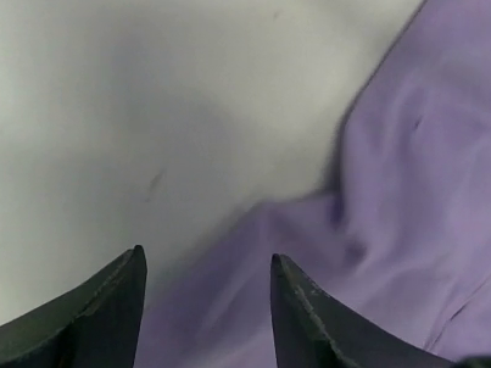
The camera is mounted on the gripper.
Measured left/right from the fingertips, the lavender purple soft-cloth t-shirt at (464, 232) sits 4.6 in to the right.
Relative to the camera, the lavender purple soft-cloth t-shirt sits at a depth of 8.6 in.
